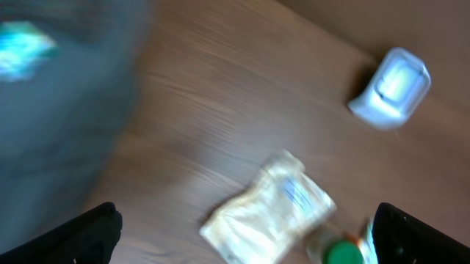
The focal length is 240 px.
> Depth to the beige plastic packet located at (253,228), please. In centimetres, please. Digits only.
43.1
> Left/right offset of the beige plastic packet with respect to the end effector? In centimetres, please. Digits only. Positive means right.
3.2
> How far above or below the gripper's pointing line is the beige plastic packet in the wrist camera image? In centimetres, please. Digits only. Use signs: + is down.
27.3
